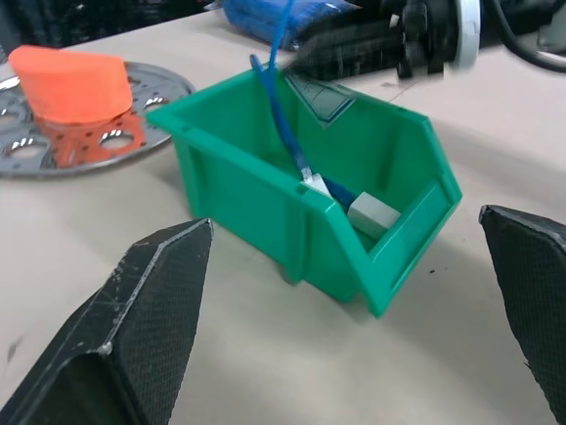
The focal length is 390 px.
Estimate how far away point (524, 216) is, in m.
0.086
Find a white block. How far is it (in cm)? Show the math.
Pixel: (370, 215)
Edge pixels: (362, 231), (380, 202)
Size in the image = √((380 − 362)² + (231 − 202)²) = 34 px
True size ≈ 2.4 cm
Distance = focal length × true size / size in the image = 390 × 2.4 / 34 = 27.5 cm
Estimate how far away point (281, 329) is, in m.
0.212
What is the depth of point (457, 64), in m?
0.213
